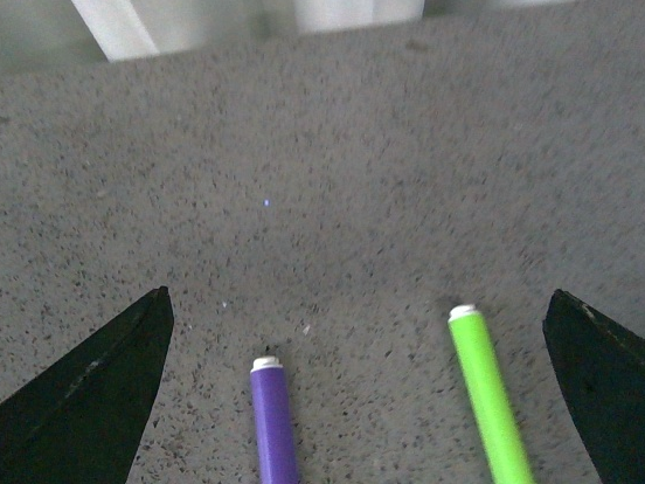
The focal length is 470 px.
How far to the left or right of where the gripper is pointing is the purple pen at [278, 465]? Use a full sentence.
The horizontal offset in the image from the tool tip to the purple pen at [278, 465] is 2 centimeters to the left.
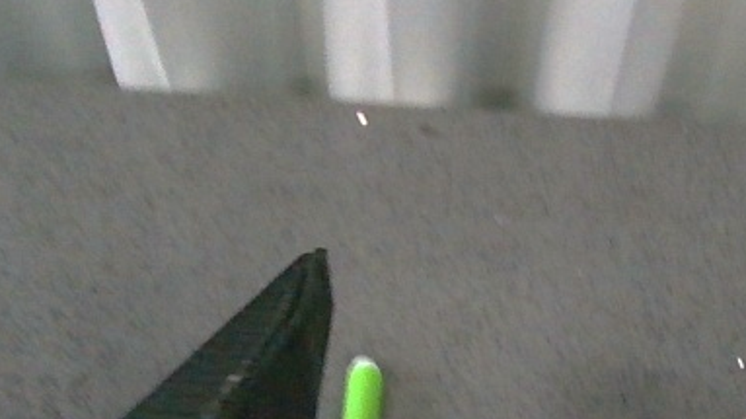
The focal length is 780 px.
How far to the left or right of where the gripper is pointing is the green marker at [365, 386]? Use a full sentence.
The horizontal offset in the image from the tool tip to the green marker at [365, 386] is 6 centimeters to the left.
